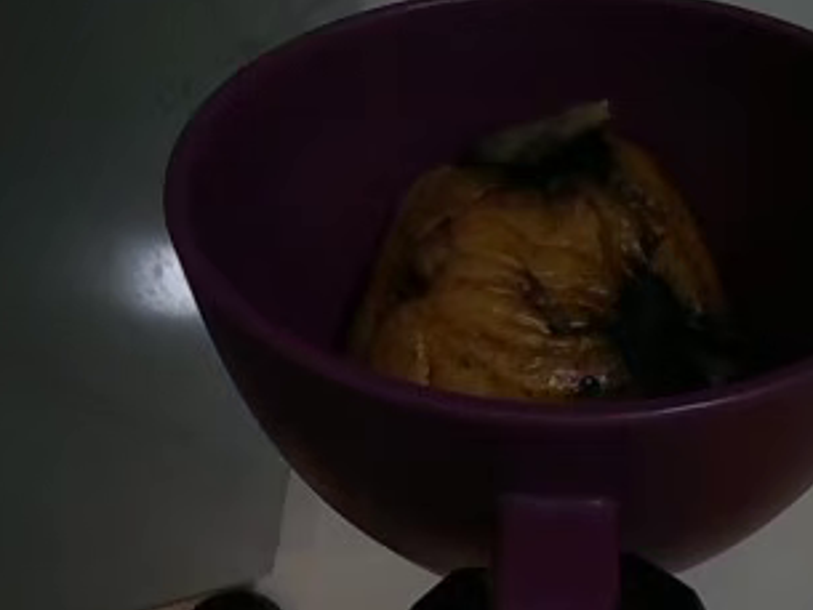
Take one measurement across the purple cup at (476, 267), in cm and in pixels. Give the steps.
Real size ≈ 8.8 cm
Edge pixels: (230, 82), (790, 503)
Size in the image = sqrt((790 - 230)^2 + (503 - 82)^2) = 701 px
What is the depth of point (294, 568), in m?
0.604
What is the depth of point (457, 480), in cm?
10.2
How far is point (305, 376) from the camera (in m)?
0.100
